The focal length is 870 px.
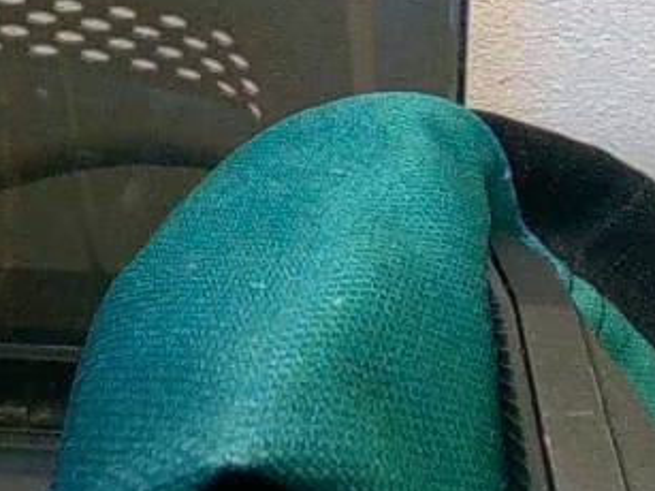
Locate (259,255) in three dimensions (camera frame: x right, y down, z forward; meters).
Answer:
(-0.006, 0.001, 0.078)

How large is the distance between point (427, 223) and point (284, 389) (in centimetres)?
2.7

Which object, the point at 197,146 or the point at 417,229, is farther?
the point at 197,146

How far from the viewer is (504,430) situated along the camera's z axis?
3.07 inches

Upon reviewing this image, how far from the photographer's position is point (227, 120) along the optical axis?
0.323 metres

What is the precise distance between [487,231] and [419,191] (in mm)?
15

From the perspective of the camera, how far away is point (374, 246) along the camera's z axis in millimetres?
77

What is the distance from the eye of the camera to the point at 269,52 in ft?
1.024

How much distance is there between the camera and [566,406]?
76mm

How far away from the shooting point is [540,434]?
0.074 meters

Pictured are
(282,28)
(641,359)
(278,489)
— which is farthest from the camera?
(282,28)

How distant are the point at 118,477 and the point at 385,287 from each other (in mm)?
26

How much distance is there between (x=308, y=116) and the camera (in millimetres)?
100

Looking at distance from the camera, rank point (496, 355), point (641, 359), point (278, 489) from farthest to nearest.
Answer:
point (641, 359) > point (496, 355) > point (278, 489)

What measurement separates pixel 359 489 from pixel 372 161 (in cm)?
3.6

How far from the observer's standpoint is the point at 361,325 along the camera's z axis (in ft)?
0.230

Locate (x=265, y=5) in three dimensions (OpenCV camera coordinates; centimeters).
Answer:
(-2.3, -8.8, 30.7)

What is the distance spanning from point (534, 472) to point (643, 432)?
1.1 cm

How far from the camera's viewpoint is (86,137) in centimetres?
33.4

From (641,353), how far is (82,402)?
7.6 centimetres

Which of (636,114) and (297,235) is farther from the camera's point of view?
(636,114)

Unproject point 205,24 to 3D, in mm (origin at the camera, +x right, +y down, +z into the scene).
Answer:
(-45, -82, 313)
